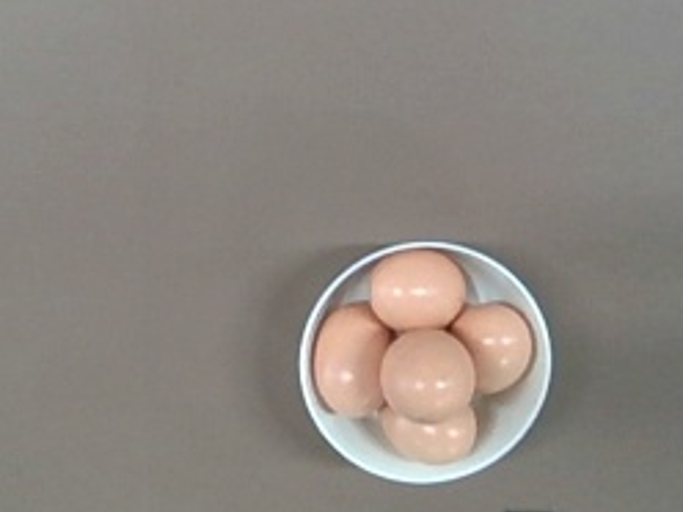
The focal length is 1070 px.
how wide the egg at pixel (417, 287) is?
Roughly 4.6 centimeters

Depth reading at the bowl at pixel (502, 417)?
Roughly 51.5 centimeters

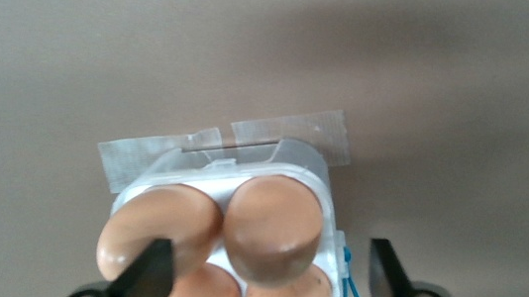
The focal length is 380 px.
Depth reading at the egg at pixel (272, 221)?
Roughly 15.1 centimeters

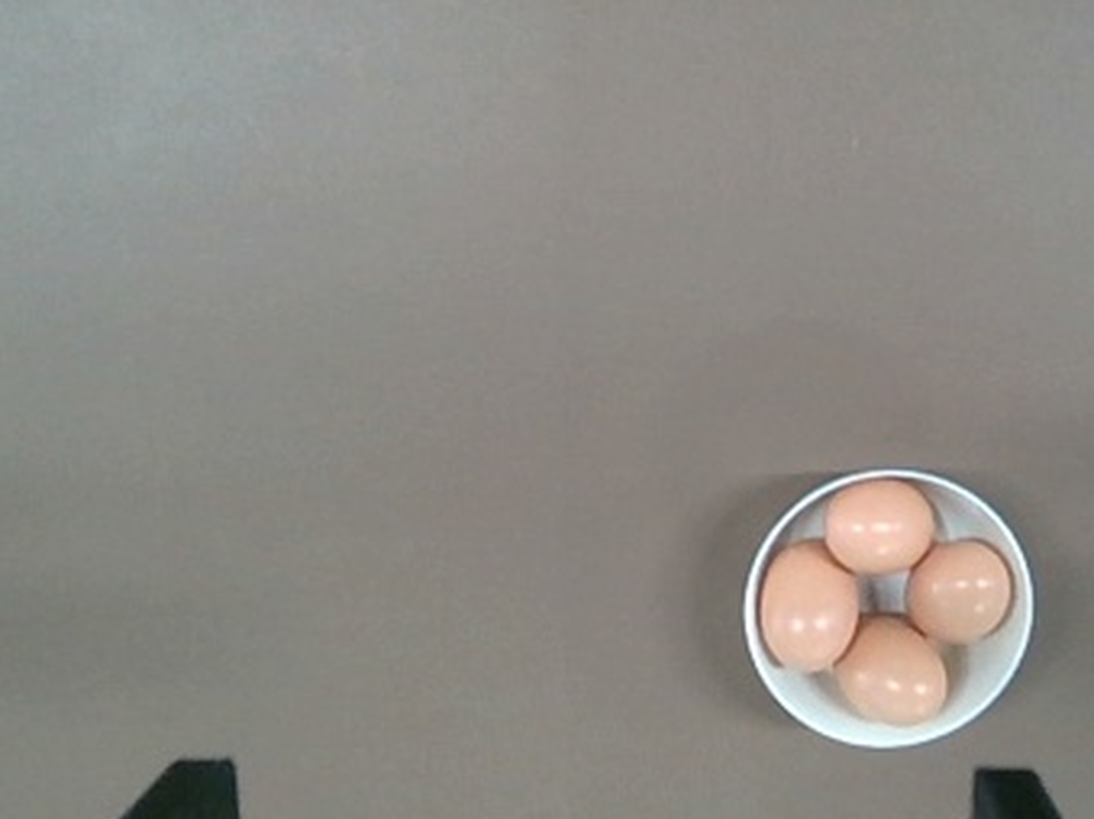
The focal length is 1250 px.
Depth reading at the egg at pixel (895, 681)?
Roughly 50.4 centimeters

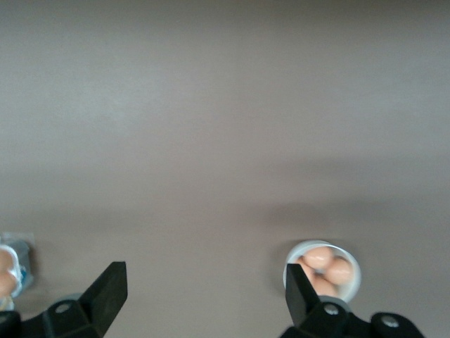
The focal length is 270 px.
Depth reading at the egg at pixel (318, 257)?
Roughly 43.5 centimeters

